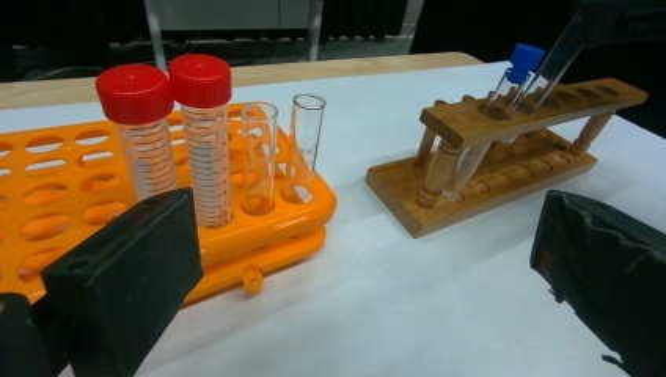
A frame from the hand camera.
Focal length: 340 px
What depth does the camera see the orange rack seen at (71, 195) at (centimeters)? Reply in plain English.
Approximately 16.5 cm.
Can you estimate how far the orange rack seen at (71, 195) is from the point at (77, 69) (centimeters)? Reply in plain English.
Straight line: 183.4 cm.
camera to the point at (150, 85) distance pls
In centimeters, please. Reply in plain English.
About 10.6 cm from the camera.
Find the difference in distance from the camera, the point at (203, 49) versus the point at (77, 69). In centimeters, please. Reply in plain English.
About 36.7 cm.
